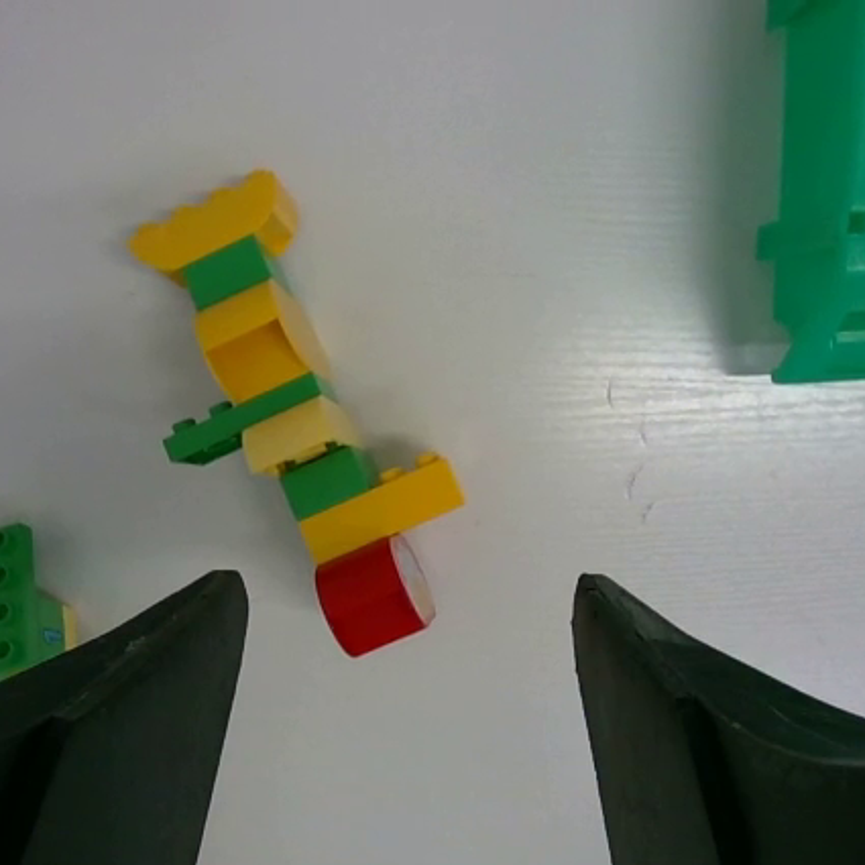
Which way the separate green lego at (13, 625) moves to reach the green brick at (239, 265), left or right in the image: right.
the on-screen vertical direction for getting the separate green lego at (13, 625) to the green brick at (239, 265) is up
